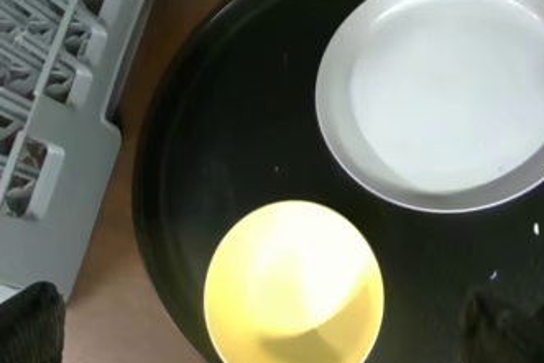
Q1. Does the round black tray at (235,156) appear on the left or right relative to the tool tip?
A1. left

Q2. how much to nudge the hand left or right for the yellow bowl at (293,283)
Use meters.
A2. 0.023 right

Q3. How much reach is still needed along the approach axis to get level with the round black tray at (235,156) (meters)? Number only.
A3. 0.317

